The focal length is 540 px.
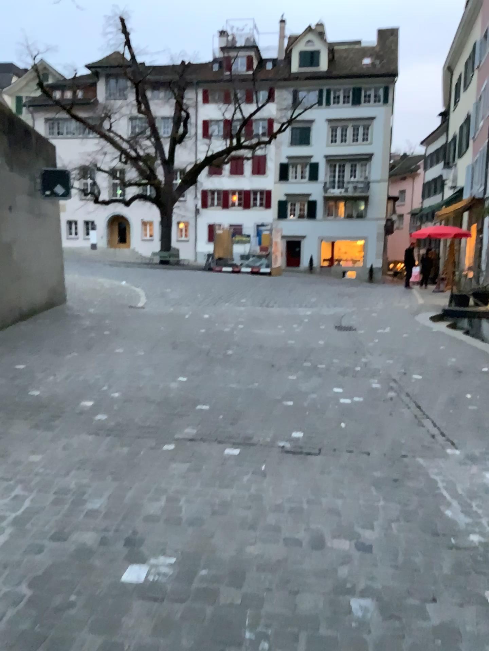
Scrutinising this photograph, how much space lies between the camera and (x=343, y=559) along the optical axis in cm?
236

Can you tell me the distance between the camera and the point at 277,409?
4551 millimetres

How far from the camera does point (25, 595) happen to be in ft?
6.57

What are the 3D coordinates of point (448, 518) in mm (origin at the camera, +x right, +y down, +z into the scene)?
(1046, 1025, 2781)

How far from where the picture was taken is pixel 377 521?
2713 mm

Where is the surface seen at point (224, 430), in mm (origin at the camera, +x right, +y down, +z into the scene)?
(-142, 816, 3984)

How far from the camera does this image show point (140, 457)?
132 inches

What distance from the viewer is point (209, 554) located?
232cm

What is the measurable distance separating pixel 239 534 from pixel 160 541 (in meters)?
0.36

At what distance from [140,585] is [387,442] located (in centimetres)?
229

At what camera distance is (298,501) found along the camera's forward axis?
2.88m

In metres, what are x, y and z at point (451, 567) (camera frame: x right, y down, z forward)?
(0.89, 1.07, 2.35)

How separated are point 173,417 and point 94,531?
5.84ft

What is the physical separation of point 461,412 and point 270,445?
1.96m

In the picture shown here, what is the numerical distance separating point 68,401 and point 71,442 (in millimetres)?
943

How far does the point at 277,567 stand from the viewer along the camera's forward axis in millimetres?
2266

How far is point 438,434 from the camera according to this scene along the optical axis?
4098 mm
